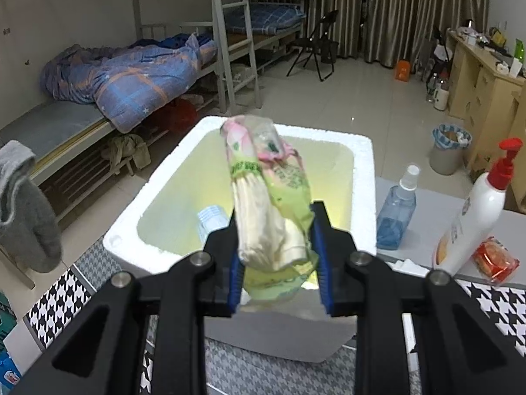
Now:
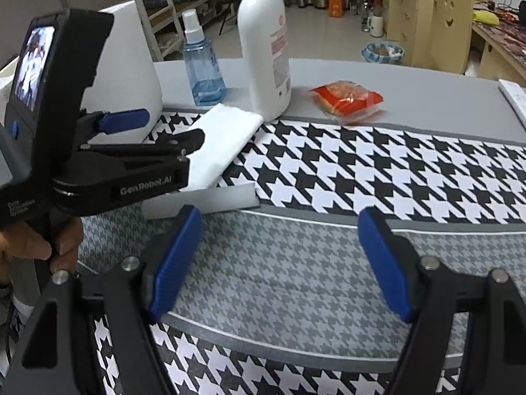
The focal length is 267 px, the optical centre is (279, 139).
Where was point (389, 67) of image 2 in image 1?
[513, 216]
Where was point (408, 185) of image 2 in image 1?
[523, 336]
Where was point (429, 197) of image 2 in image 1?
out of view
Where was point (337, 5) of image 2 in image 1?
[405, 69]
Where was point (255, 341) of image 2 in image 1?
out of view
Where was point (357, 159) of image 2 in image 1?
[500, 318]
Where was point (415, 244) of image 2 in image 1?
[521, 374]
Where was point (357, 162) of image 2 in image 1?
[500, 320]
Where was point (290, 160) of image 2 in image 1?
hidden
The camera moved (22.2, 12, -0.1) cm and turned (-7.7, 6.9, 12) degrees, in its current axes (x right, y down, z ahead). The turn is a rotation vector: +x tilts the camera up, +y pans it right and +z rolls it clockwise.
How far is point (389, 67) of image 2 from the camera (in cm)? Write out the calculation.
Same point in image 1: (513, 216)
Lens distortion: too large to triangulate
Estimated depth: about 38.9 cm
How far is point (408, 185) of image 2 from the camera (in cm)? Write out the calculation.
Same point in image 1: (523, 336)
Lens distortion: too large to triangulate
Estimated depth: about 22.4 cm
